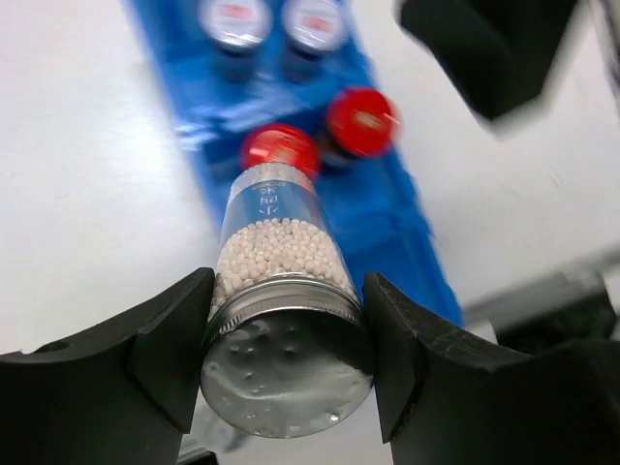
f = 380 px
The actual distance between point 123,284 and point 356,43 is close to 15.6 inches.
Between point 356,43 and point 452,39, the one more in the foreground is point 452,39.
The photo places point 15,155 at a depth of 16.9 inches.
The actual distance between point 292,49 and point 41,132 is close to 12.0 inches.
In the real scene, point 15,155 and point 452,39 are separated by 19.0 inches, point to point.
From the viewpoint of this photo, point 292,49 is 16.3 inches away.
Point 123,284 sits 17.8 inches from the camera.
